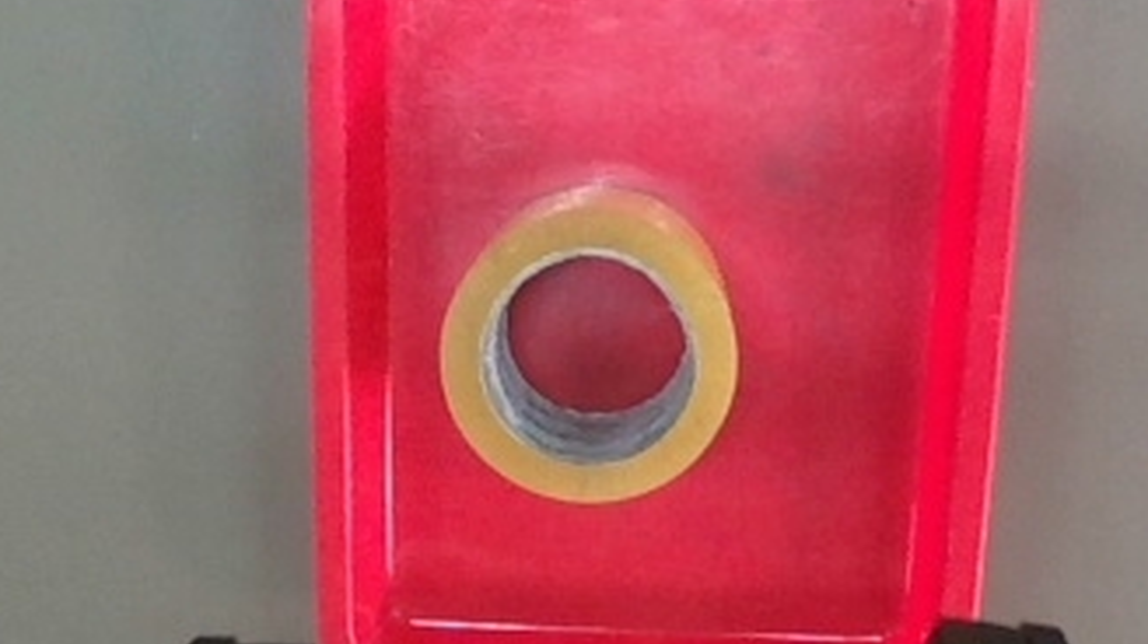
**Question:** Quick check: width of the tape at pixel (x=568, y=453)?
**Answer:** 108 millimetres

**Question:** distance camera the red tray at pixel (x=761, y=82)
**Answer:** 528 millimetres

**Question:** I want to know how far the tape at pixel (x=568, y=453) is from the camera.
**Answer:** 515 millimetres

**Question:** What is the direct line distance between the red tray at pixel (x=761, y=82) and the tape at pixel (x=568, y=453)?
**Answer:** 161 millimetres

